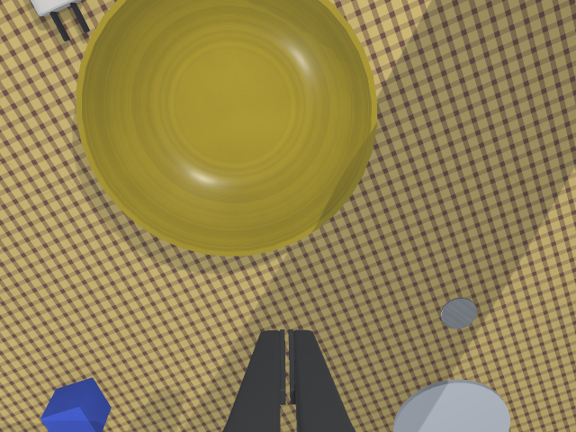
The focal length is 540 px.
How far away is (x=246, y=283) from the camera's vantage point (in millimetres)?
378

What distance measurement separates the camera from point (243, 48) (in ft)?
1.02

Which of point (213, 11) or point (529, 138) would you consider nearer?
point (213, 11)

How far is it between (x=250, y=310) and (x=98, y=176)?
0.486ft

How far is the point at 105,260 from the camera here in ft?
1.21

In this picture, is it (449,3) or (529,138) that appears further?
(529,138)

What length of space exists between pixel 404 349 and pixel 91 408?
233 mm

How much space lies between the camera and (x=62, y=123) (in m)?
0.33

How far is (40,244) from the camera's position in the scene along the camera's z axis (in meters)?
0.36

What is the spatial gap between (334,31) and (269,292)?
183 millimetres

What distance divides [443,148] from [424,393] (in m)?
0.19

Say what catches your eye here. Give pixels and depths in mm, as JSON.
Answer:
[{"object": "coin", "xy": [458, 312], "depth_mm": 390}, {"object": "bowl", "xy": [227, 118], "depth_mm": 328}, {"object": "coaster", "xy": [454, 409], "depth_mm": 422}, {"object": "block", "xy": [76, 409], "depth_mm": 378}]

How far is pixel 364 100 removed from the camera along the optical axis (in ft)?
0.96

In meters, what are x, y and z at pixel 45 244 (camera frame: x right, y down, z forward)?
(-0.163, 0.019, 0.362)

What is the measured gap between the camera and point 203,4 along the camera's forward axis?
29.0 centimetres

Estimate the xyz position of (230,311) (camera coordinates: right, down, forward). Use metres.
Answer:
(-0.041, 0.068, 0.387)

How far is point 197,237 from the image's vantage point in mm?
322

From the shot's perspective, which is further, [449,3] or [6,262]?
[6,262]
